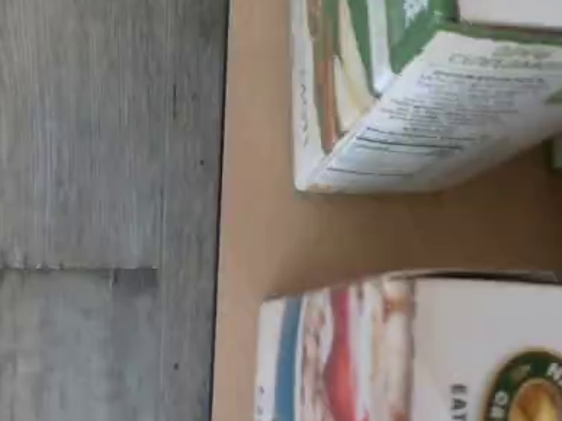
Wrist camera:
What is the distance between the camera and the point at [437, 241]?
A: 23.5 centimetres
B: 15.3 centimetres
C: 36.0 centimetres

C

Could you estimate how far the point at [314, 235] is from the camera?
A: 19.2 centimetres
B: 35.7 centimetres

B

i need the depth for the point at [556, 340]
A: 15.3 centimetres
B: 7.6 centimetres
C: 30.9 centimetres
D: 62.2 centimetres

A

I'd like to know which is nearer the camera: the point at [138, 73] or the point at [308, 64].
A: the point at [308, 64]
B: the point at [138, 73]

A

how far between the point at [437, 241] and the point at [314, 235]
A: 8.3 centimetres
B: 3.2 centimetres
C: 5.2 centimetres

C

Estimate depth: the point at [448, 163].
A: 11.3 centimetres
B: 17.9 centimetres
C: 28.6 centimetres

C

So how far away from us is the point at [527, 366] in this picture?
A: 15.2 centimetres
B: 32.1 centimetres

A

